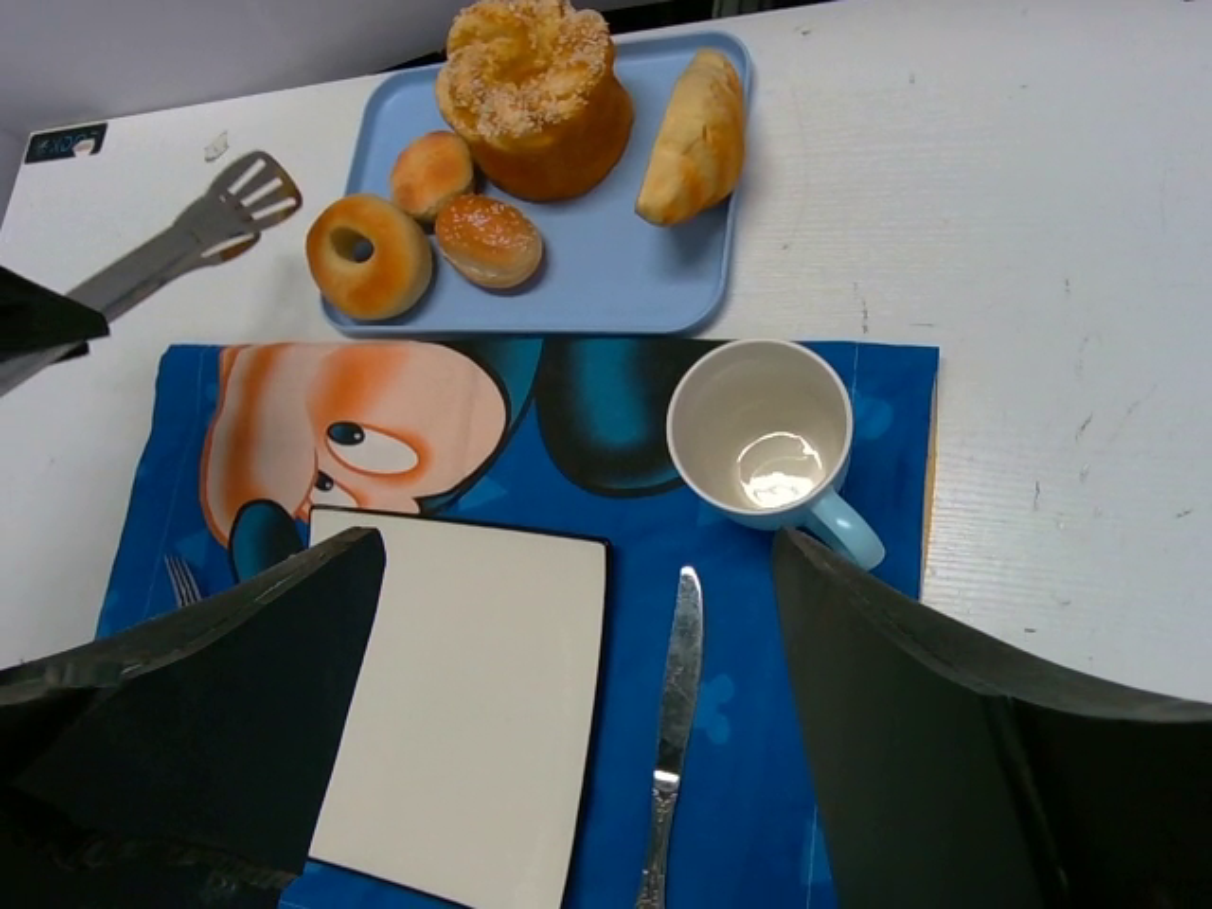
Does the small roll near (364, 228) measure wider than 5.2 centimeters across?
yes
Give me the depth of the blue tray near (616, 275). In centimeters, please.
48.8 centimeters
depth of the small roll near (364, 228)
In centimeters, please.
50.9 centimeters
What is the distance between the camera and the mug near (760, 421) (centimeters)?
40.3 centimeters
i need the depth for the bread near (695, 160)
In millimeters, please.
411 millimeters
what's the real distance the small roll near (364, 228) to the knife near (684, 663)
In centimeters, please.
35.9 centimeters
